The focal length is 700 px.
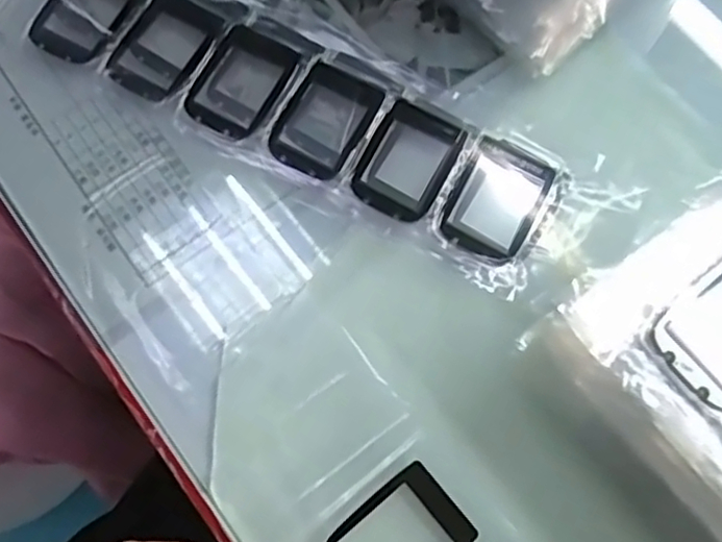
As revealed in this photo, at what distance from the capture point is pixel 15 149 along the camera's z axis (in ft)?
0.994

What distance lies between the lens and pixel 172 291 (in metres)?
0.288

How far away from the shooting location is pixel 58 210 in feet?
0.960

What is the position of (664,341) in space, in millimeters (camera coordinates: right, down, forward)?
(94, 22, 222)

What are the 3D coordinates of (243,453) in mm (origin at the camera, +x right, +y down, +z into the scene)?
(-46, 71, 270)

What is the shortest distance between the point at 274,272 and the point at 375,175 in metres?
0.060

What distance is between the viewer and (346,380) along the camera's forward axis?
27.7 centimetres

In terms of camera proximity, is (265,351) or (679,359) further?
(265,351)

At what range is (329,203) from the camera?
0.297 metres

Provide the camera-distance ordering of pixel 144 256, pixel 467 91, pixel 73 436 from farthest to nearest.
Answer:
1. pixel 73 436
2. pixel 467 91
3. pixel 144 256

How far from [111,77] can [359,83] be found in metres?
0.112

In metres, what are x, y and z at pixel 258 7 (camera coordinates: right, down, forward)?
(-0.049, -0.125, 0.330)

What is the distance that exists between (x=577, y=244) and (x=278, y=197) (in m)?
0.126

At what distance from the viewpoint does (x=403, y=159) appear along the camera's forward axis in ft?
1.000

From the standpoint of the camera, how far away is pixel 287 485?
10.45 inches

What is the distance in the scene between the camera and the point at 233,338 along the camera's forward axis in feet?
0.931

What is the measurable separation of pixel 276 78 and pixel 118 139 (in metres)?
0.076

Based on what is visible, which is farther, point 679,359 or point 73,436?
point 73,436

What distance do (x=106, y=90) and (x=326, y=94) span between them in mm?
99

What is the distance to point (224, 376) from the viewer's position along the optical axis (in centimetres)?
28.0

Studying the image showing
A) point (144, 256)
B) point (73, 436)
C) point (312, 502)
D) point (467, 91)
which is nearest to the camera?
point (312, 502)

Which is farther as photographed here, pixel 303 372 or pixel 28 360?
pixel 28 360

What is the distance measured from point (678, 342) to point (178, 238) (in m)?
0.194
